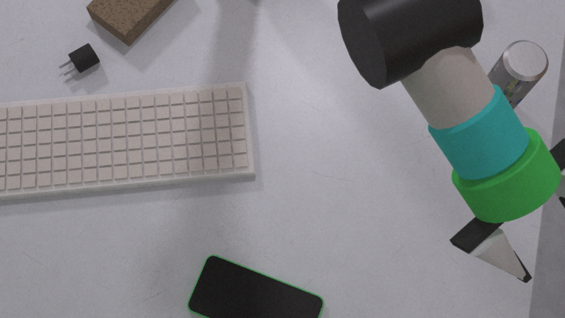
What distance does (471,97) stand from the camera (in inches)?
16.95

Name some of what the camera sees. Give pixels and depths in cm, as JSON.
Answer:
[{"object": "phone", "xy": [248, 294], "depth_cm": 80.9}, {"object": "can", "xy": [519, 70], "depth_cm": 77.2}, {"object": "plug", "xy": [81, 59], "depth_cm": 88.7}]

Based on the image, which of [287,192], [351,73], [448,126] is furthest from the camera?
[351,73]

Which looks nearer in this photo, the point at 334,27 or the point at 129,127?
the point at 129,127

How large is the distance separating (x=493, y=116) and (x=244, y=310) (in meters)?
0.461

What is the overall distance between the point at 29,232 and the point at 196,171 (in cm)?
22.0

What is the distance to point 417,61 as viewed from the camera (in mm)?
416

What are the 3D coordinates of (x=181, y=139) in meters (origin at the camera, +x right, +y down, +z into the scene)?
(-0.130, -0.026, 0.862)

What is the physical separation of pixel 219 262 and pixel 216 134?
16.6 centimetres

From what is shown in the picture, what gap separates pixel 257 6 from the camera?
3.103 ft

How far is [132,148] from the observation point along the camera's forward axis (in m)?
0.857

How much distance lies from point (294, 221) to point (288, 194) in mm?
35

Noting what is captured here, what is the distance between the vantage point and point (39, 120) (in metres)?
0.867

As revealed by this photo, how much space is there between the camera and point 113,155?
0.853 m

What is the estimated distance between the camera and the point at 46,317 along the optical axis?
2.637ft

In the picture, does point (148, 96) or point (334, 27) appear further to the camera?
point (334, 27)

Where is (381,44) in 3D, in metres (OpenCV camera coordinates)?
(0.059, -0.068, 0.399)

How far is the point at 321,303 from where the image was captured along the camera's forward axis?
31.77 inches
